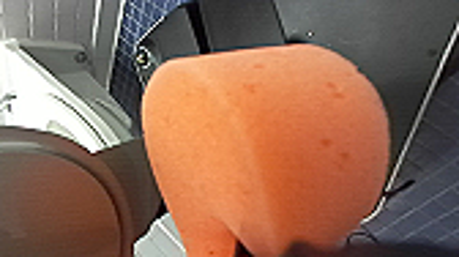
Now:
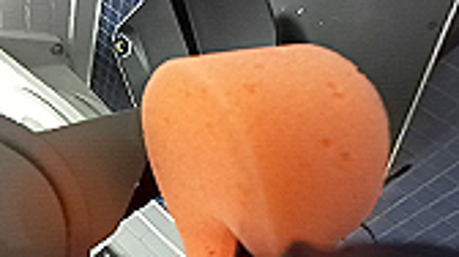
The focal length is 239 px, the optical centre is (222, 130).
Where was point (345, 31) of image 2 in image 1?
[352, 53]
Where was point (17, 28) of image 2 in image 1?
[46, 37]
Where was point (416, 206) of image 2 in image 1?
[424, 219]
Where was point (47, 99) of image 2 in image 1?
[72, 105]
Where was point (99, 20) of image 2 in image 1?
[121, 30]
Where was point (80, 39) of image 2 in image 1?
[102, 47]
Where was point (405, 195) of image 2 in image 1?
[412, 209]
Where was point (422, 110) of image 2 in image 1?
[427, 123]
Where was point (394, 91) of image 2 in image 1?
[397, 111]
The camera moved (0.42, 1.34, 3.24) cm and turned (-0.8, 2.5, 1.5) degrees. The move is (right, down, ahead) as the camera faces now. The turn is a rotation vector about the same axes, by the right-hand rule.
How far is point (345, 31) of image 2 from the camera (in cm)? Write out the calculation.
In image 1: (352, 53)
Lens distortion: small
With the camera's turn undone = (352, 53) rotated by (0.8, -2.5, -1.5) degrees = (337, 48)
Shift in y = 48 - 31 = 17 px
Pixels from centre = 48 - 130 = -82 px
Depth = (focal length * move down - pixels from centre * move ahead) / shift = (239 * 1.34 - (-82) * 3.24) / 17 = (320.26 - (-265.68)) / 17 = 585.94 / 17 = 34.5 cm
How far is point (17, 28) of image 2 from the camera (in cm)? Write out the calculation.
In image 1: (46, 37)
Lens distortion: small
With the camera's turn undone = (46, 37) rotated by (0.8, -2.5, -1.5) degrees = (26, 35)
Shift in x = 26 - 17 = 9 px, too small to triangulate
Depth by eye: about 81.6 cm
